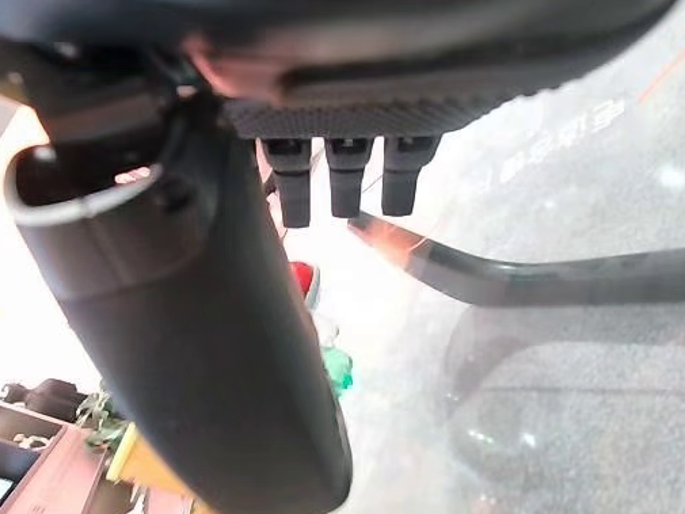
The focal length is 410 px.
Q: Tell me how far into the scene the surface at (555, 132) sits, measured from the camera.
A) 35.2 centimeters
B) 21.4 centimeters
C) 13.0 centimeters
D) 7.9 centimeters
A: A
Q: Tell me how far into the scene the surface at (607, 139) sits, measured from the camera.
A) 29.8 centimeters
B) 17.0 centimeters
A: A
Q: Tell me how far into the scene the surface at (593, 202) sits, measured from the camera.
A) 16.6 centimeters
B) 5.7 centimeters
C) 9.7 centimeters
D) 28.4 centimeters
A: D
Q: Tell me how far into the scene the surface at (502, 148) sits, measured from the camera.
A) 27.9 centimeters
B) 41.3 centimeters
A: B
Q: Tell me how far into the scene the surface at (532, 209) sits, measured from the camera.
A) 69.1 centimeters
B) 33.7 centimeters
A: B
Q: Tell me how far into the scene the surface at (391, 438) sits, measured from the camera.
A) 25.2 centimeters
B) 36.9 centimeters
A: B
